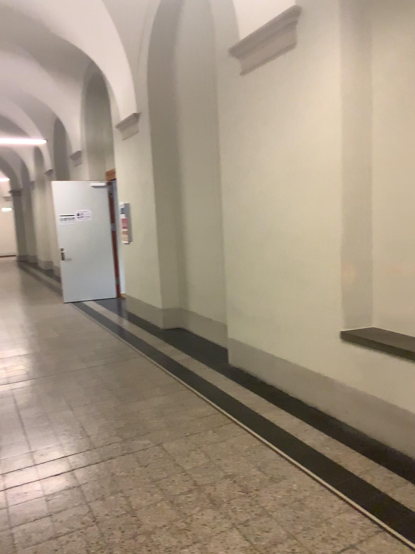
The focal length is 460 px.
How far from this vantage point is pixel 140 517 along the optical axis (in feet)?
7.87

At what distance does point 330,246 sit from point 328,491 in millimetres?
1612

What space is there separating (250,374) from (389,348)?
1.74 m

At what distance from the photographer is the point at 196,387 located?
4.18 meters

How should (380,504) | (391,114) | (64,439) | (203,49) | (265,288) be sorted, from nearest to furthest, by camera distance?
(380,504)
(391,114)
(64,439)
(265,288)
(203,49)

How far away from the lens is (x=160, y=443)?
3168 mm

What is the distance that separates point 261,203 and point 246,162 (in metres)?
0.44

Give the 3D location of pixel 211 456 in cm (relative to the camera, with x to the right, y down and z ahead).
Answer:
(3, 120, 297)

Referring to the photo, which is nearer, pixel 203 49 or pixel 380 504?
pixel 380 504

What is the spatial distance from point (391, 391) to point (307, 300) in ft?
3.16

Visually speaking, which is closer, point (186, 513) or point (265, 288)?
point (186, 513)

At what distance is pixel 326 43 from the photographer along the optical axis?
3184mm

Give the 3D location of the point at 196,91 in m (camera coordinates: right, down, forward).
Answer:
(-0.11, -1.91, 4.87)

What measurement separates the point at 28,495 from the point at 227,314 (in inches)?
104

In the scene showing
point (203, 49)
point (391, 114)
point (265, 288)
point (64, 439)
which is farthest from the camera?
point (203, 49)

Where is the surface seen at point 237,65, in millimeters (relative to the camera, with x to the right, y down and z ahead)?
(281, -1858, 4133)

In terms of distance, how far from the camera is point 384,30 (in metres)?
3.04

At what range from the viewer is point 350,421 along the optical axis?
3295 mm

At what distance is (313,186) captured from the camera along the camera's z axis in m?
3.44

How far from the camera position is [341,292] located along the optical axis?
3295 mm

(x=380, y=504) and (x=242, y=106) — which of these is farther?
(x=242, y=106)

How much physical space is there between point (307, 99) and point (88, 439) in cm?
294

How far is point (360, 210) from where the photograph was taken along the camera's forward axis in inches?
129
